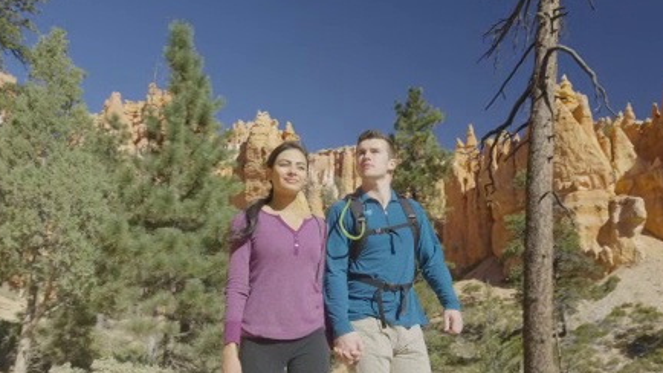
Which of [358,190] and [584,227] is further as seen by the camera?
[584,227]

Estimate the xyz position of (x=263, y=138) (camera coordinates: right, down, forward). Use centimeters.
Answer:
(-951, -678, 7792)

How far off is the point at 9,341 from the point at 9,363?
4.12 ft

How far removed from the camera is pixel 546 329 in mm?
6209

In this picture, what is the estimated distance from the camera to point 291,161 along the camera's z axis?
3271mm

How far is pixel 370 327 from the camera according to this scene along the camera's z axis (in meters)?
3.10

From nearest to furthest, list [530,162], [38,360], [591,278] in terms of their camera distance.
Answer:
[530,162] < [38,360] < [591,278]

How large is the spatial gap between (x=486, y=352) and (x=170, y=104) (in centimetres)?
1368

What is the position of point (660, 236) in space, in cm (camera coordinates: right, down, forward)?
(2565, 382, 3842)

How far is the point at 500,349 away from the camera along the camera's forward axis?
1930 centimetres

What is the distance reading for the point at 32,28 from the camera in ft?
72.9

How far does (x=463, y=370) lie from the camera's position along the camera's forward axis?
2728cm

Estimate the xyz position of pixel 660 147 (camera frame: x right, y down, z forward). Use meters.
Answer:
(28.82, -3.48, 43.62)

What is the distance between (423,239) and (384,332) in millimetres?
725

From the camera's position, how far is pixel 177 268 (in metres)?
13.9

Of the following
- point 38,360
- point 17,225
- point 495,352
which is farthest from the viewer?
point 495,352

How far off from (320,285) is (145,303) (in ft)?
39.9

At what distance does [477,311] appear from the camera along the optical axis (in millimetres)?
36562

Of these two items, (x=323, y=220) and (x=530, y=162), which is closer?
(x=323, y=220)

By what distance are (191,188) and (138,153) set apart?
6.69 ft

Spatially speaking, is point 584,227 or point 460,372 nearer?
point 460,372

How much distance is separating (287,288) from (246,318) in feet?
0.91

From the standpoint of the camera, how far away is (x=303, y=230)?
126 inches
